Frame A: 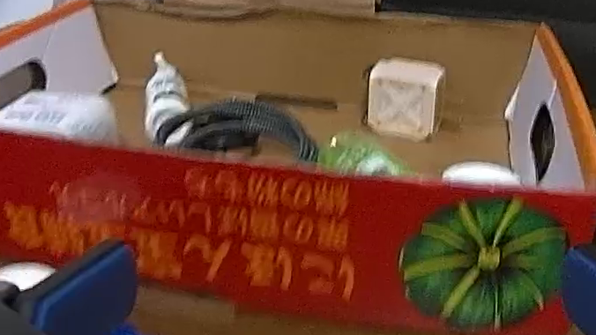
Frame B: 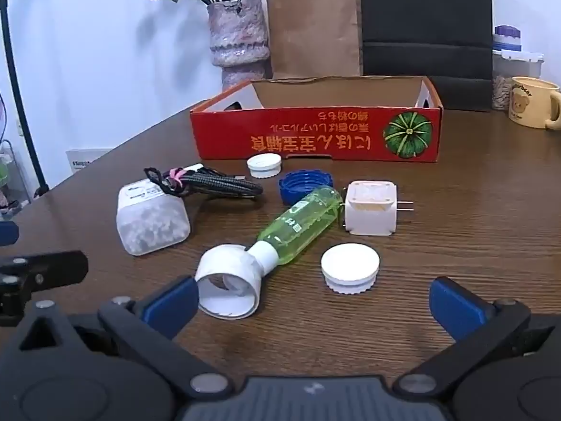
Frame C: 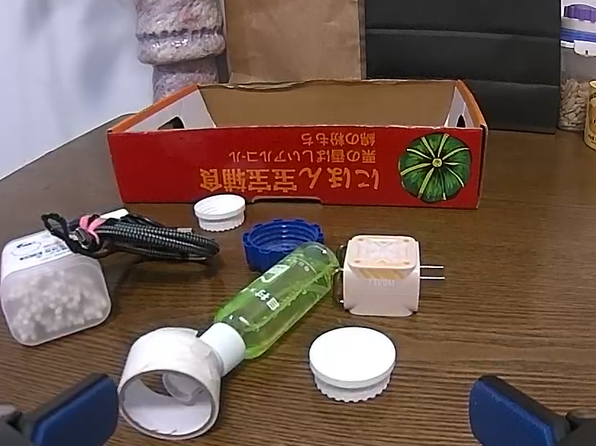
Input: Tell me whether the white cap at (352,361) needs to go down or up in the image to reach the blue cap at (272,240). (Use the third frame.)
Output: up
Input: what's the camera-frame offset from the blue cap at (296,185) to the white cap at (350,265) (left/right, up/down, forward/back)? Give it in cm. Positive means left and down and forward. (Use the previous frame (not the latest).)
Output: (-4.2, 5.8, -11.1)
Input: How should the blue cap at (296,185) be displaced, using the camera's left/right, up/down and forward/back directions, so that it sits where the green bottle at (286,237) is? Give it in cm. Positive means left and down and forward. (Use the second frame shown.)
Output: (0.3, 4.1, -9.1)
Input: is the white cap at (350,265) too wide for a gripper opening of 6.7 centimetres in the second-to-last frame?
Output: No.
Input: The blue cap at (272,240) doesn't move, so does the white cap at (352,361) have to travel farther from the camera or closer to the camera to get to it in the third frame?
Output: farther
